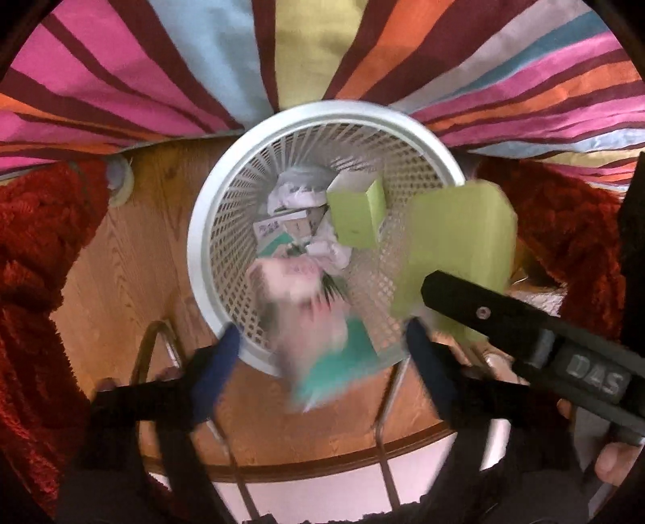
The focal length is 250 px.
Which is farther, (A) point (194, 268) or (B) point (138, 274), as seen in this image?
(B) point (138, 274)

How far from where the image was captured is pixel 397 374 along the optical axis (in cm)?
56.3

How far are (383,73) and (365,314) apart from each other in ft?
0.845

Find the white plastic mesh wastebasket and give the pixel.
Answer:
(210,258)

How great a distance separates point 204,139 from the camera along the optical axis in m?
0.324

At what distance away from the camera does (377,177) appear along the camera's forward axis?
0.275m

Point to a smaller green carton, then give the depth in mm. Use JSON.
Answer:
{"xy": [357, 214], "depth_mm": 291}

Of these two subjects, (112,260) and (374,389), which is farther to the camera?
(374,389)

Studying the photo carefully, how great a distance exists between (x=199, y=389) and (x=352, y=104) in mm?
183

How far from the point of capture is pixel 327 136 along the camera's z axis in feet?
0.657

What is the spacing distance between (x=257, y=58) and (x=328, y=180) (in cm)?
25.9

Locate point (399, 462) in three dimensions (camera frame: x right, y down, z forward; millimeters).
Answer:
(275, 714, 633)

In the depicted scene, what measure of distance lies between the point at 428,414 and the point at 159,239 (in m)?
0.952

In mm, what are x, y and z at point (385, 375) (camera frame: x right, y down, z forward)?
(162, 290, 575)

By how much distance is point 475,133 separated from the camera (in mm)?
174

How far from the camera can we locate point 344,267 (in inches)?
14.29

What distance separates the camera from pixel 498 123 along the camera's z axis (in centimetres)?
13.3

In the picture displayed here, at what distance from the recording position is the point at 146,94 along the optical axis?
0.080 meters

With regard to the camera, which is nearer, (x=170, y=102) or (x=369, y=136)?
(x=170, y=102)
